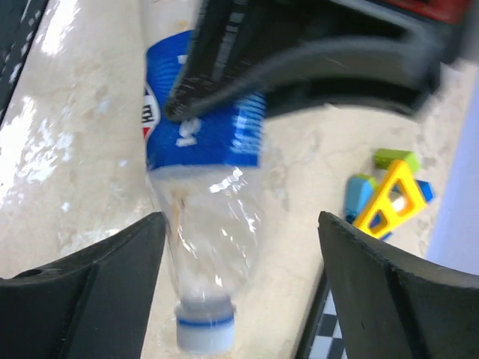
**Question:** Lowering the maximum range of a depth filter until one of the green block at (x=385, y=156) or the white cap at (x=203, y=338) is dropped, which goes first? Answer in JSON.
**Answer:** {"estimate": "the green block"}

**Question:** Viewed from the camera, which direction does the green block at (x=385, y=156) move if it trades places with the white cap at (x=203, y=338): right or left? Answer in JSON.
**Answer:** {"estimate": "left"}

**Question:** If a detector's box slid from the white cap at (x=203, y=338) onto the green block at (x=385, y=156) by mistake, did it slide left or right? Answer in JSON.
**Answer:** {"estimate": "right"}

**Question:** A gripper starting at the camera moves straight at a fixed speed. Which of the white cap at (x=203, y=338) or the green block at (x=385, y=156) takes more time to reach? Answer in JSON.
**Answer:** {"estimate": "the green block"}

